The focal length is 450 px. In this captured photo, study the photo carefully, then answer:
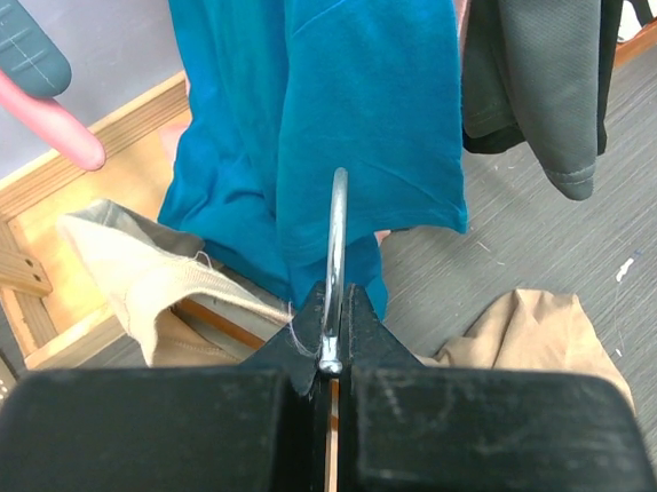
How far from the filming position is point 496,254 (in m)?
0.497

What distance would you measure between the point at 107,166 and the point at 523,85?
1.762 feet

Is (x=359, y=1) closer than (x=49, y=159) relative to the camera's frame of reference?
Yes

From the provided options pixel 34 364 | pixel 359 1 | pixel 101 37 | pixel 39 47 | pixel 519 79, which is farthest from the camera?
pixel 101 37

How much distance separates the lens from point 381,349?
0.091 m

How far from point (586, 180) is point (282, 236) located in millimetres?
183

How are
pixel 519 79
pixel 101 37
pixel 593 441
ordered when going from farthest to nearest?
pixel 101 37, pixel 519 79, pixel 593 441

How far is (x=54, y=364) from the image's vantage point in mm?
469

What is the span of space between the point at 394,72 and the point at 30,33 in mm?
120

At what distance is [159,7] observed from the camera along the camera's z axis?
0.559 metres

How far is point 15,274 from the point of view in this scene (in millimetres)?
484

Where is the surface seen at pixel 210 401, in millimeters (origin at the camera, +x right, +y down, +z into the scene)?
(-9, 12, 34)

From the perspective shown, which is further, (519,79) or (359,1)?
(519,79)

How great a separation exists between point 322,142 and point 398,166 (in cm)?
4.6

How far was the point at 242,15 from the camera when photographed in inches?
10.35

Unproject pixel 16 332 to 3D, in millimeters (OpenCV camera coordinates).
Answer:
(-323, 89, 470)

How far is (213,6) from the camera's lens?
1.011ft

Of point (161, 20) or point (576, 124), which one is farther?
point (161, 20)

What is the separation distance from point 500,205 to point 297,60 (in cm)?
39.8

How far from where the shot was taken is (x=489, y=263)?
494 mm

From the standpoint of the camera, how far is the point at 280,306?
0.502m

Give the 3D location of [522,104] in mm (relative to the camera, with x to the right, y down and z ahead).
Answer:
(98, -72, 223)

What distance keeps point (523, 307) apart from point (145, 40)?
55.9 centimetres
